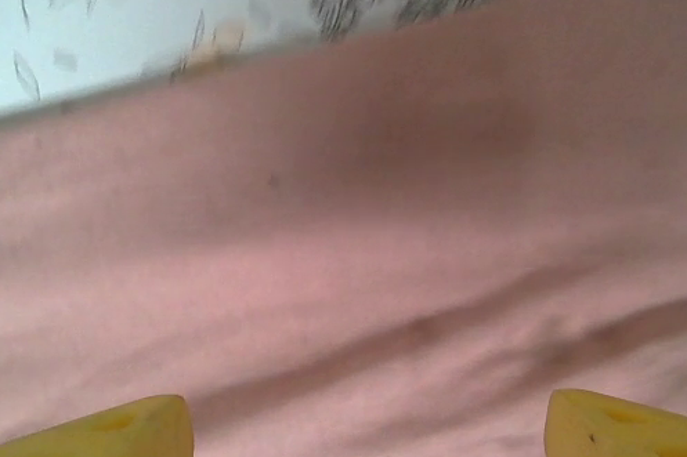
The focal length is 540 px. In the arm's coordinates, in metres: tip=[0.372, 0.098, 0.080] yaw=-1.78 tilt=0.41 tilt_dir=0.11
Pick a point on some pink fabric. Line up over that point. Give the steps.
Pink fabric: pixel (361, 246)
Going straight down, the gripper lands at: (396, 325)
Offset right in the image ≈ -0.010 m
Offset up in the image ≈ 0.022 m
Image right, in the arm's axes = (cos(yaw), sin(yaw)) = (cos(-1.78), sin(-1.78)) = (-0.208, -0.978)
Image up, in the arm's axes = (-sin(yaw), cos(yaw)) = (0.978, -0.208)
Move = offset right × image right + offset up × image up = -0.010 × (-0.208, -0.978) + 0.022 × (0.978, -0.208) = (0.024, 0.005) m
Target = tip + move = (0.372, 0.098) + (0.024, 0.005) = (0.396, 0.103) m
Distance to move = √(0.024² + 0.005²) = 0.025 m
Lined up before moving (within 0.02 m)? 0.025 ≥ 0.02, so no
